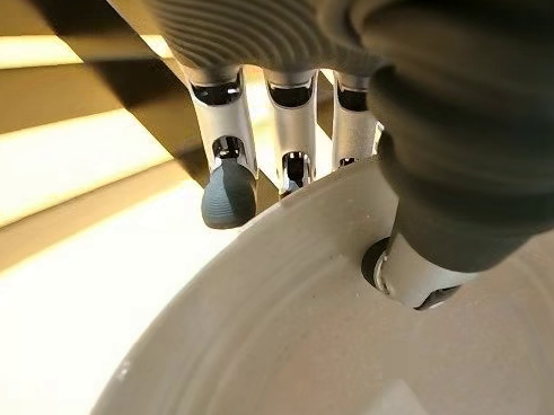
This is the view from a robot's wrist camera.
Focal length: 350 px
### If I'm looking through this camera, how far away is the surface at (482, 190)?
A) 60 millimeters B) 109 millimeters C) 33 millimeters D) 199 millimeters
A

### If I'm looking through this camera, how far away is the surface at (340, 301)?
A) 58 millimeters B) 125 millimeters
B

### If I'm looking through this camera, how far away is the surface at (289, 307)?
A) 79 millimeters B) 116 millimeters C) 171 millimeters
B

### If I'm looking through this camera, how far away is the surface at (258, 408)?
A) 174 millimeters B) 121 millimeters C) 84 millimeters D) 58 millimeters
B

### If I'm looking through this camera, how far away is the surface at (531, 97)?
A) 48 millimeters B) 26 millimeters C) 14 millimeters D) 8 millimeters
A

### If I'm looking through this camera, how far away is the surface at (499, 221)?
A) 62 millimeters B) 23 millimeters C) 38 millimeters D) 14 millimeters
A

